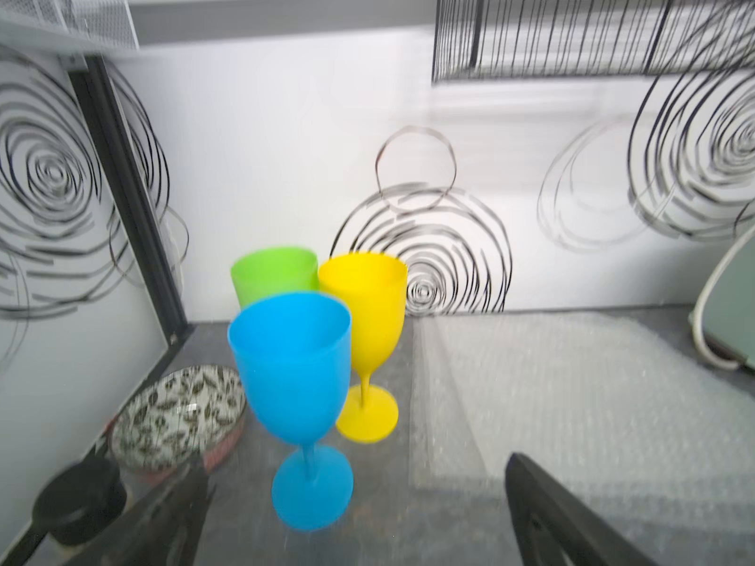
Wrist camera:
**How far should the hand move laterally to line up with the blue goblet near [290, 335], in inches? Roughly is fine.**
Left 2 inches

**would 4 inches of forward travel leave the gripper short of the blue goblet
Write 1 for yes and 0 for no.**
1

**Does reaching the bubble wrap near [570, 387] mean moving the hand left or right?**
Right

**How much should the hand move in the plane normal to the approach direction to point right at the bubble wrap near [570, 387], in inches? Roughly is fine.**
Right 10 inches / down 7 inches

